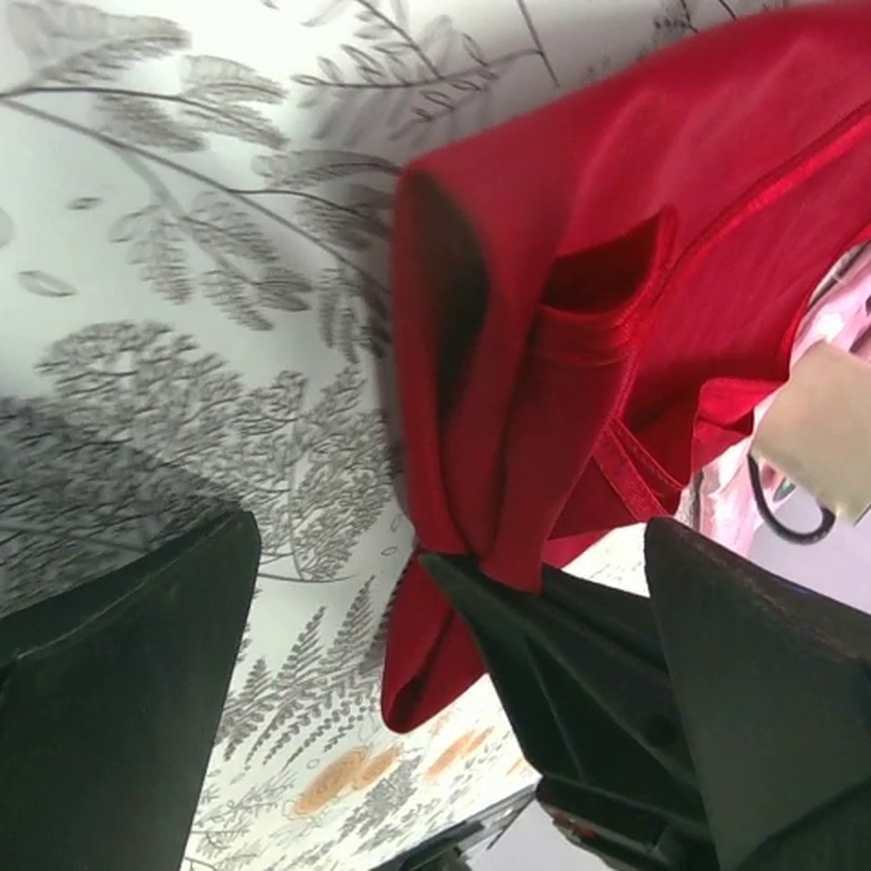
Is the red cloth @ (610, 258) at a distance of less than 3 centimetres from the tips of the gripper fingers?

No.

